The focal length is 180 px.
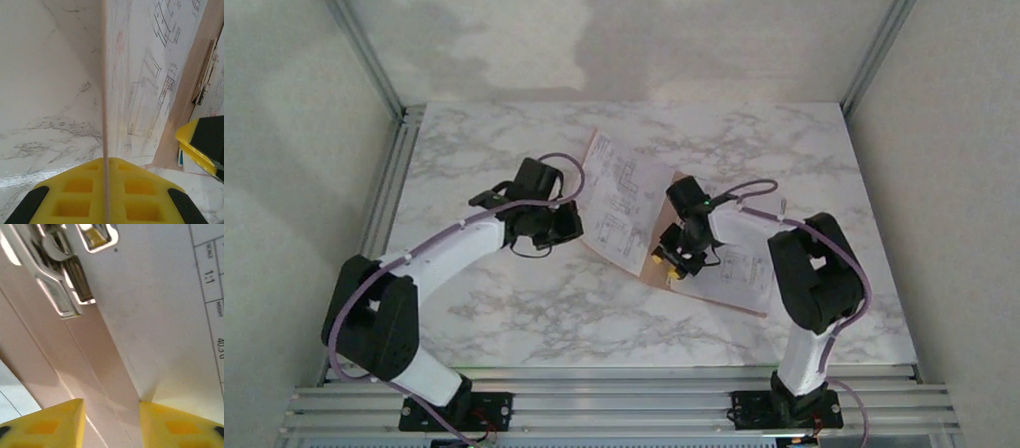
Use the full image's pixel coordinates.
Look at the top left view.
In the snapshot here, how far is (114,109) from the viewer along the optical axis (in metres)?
0.208

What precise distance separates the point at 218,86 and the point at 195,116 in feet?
0.226

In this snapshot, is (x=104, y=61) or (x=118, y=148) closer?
(x=104, y=61)

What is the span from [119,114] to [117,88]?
1.19 inches

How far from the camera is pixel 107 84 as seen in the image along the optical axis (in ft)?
0.648

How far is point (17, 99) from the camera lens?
15.5cm

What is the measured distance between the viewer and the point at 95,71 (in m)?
0.188

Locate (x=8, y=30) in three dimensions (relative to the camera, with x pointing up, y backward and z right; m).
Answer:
(0.065, -0.142, -0.083)

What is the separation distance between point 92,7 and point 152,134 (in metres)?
0.167

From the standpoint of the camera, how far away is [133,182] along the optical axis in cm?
7.1

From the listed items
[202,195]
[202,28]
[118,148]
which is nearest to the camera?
[118,148]

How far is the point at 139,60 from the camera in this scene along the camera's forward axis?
213 mm

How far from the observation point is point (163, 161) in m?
0.268

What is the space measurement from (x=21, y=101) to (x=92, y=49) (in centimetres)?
8.3

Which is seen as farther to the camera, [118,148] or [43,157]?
[118,148]

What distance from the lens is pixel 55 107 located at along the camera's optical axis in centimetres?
17.3

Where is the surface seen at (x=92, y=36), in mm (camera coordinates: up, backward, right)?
(75, -179, -19)

